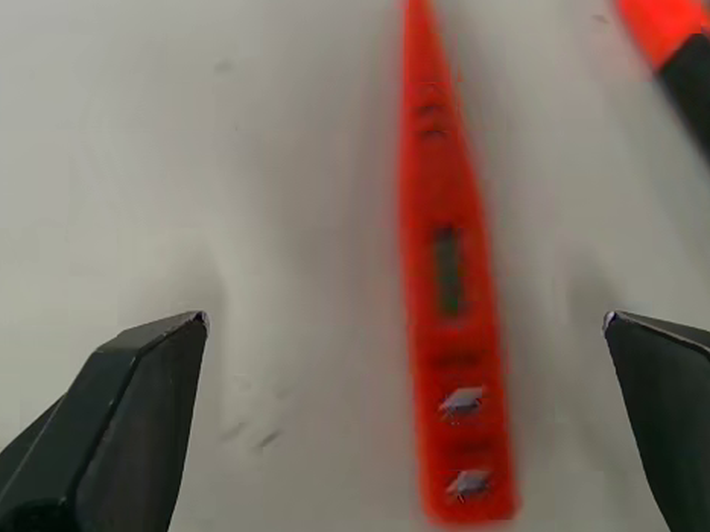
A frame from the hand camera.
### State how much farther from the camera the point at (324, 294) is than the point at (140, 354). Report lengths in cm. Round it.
~4 cm

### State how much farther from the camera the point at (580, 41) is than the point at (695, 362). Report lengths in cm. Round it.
~5 cm

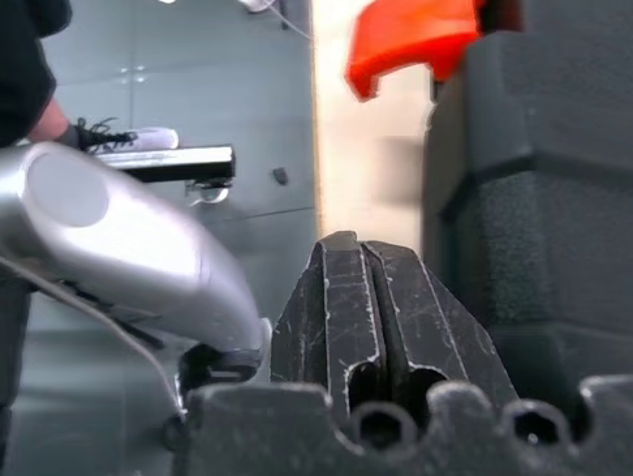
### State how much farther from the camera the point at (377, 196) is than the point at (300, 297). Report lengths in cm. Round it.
~9 cm

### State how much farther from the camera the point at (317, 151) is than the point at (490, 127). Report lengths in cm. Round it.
~7 cm

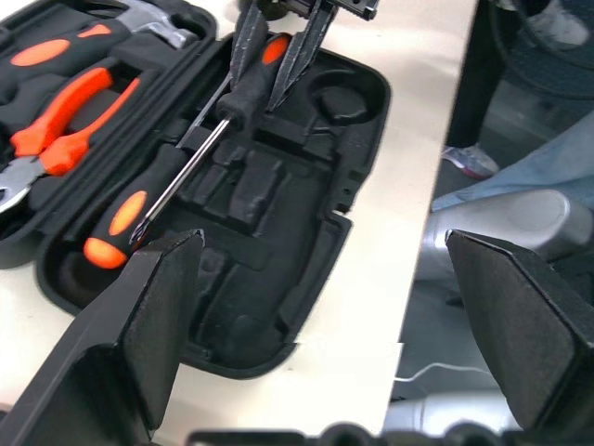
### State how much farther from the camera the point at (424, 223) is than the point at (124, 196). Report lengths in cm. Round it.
~4 cm

